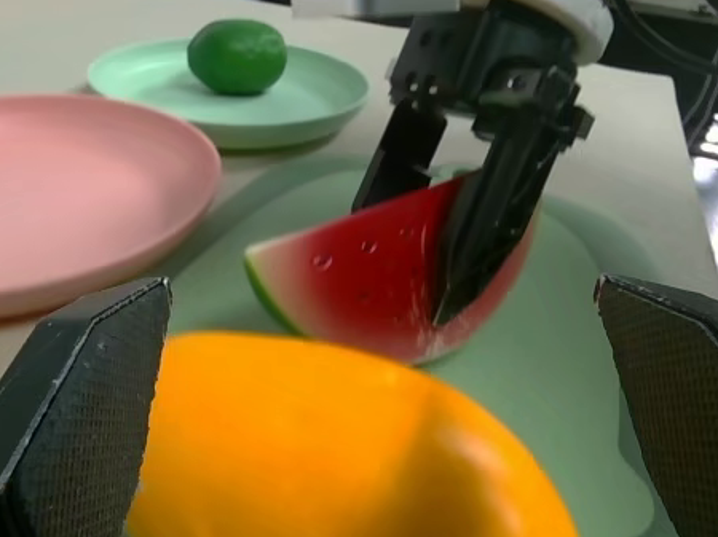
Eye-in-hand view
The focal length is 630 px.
- Quick one: the small green fruit seen at (236, 56) or pixel (56, 360), which is farther out from the camera?
- That would be the small green fruit seen at (236, 56).
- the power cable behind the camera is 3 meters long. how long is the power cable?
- the power cable is 3 meters long.
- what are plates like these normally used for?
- they're normally used for holding and serving food.
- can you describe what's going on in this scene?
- a black robot gripper is reaching down onto a red slice of watermelon on a light tabletop. a big yellow-orange object sits up close between the camera's own gripper fingers, and there are pastel plates around, one with a green fruit on it.
- Would you say pixel (621, 338) lies more than 20 cm from where the camera is?
- no
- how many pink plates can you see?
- there's one pink plate.
- which one is more distant the mint plate seen at (230, 104) or the wedge seen at (385, 276)
- The mint plate is the more distant one.
- Check if pixel (406, 254) is closer to camera than pixel (640, 198).
- yes
